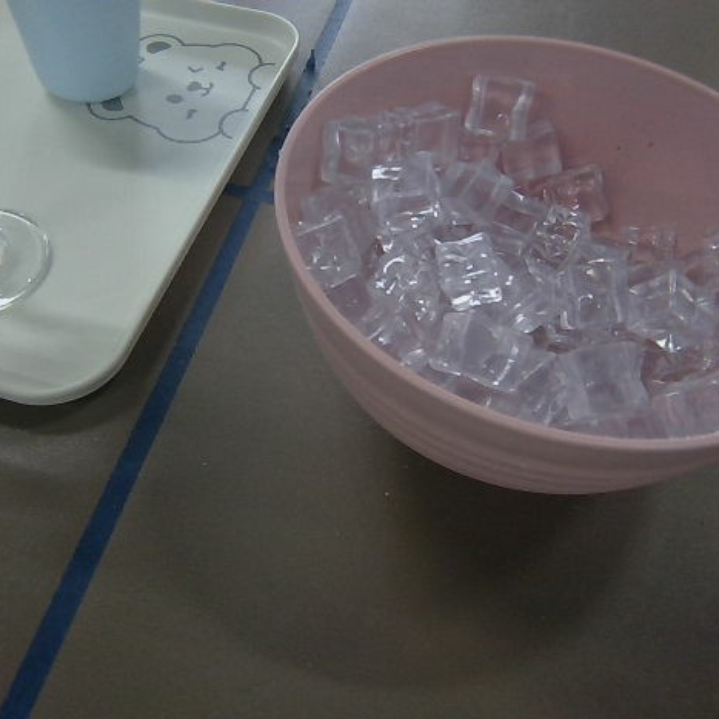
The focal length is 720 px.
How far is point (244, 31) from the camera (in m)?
0.464
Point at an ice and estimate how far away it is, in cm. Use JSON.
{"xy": [499, 99], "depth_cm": 30.9}
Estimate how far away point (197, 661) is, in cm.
24.3
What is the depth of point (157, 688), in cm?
23.7
